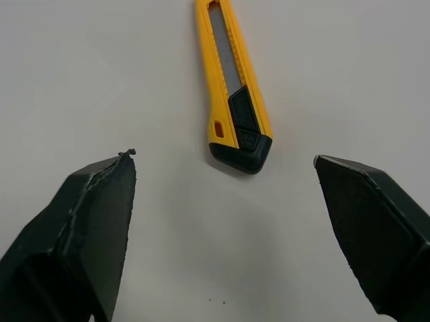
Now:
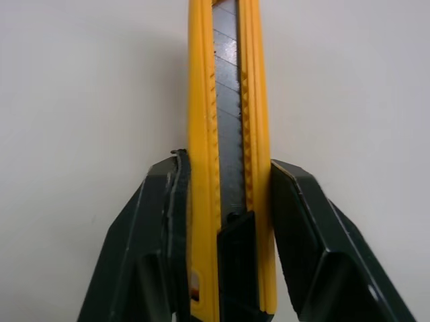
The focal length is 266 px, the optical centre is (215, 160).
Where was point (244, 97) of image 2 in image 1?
moved
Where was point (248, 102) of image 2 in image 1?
moved
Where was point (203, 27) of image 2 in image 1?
out of view
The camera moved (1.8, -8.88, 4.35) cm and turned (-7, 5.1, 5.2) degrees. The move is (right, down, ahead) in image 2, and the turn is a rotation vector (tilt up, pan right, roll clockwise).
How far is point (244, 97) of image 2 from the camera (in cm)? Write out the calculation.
Match in image 1: it moved, so can't triangulate
Depth by eye ≈ 9.3 cm
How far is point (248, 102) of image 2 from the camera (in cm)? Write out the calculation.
Match in image 1: it moved, so can't triangulate
Depth by eye ≈ 9.2 cm
